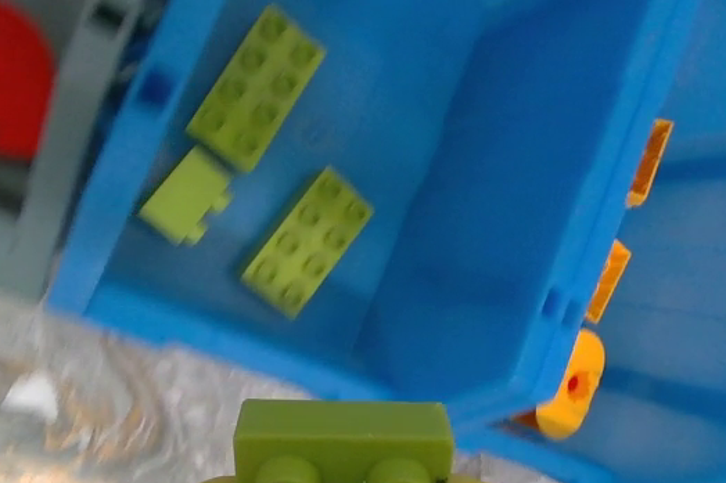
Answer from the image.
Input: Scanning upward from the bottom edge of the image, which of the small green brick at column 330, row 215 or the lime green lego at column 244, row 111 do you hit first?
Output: the small green brick
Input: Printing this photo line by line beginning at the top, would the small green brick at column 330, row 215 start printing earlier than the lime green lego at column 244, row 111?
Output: no
